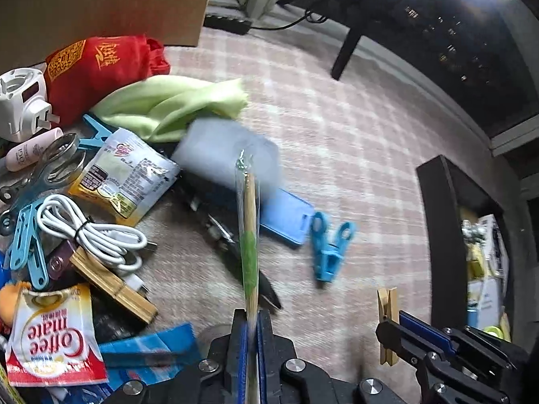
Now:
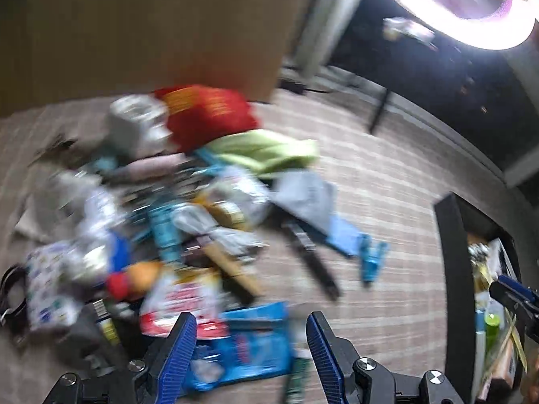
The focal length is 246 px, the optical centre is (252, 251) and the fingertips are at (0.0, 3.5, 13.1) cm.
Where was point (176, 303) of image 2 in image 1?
[38, 341]
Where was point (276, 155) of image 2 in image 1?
[180, 105]
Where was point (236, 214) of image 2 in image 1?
[118, 201]
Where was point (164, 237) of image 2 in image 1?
[27, 248]
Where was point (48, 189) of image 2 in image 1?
out of view
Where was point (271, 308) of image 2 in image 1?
[172, 334]
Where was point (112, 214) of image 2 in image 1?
out of view
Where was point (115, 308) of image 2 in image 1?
out of view
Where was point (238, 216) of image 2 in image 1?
[122, 202]
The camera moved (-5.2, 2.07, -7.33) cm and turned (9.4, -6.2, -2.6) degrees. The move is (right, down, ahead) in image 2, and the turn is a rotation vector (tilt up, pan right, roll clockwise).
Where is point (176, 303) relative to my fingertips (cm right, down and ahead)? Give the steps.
Same point in image 1: (38, 341)
Lens distortion: too large to triangulate
Estimated depth ≈ 16.1 cm
Right of the camera ≈ -5.2 cm
Down from the camera ≈ 3.6 cm
Offset = (right, down, depth) − fingertips = (-5.2, 3.6, 16.1) − (0.0, 3.5, 13.1) = (-5.2, 0.1, 3.0) cm
Between the fingers? no
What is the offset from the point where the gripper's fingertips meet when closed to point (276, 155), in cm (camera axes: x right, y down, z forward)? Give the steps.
Same point in image 1: (180, 105)
Lens distortion: too large to triangulate
Estimated depth ≈ 23.0 cm
Right of the camera ≈ 2.4 cm
Down from the camera ≈ -9.6 cm
Offset = (right, down, depth) − fingertips = (2.4, -9.6, 23.0) − (0.0, 3.5, 13.1) = (2.4, -13.1, 9.9) cm
Between the fingers? no
